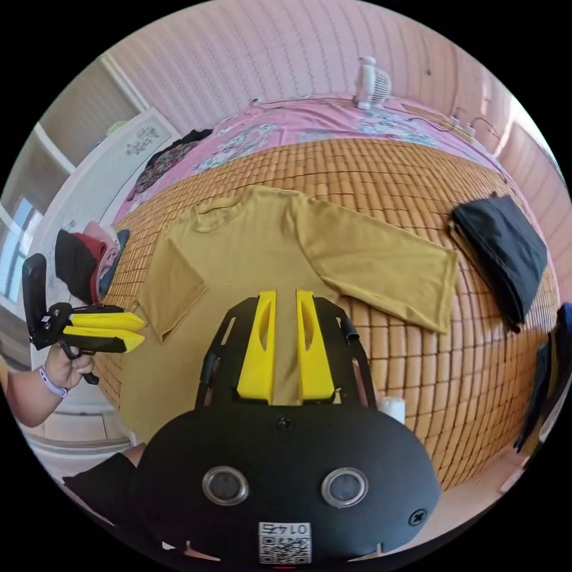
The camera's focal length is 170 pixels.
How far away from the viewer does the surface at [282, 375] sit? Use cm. Around 18.3 cm.
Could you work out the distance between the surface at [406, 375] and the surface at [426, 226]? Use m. roughly 0.222 m
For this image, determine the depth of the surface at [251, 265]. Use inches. It's about 9.9 in away.
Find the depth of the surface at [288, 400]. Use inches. 6.7 in.
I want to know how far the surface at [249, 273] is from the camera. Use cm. It's about 24.7 cm away.
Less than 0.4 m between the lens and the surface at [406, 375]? Yes
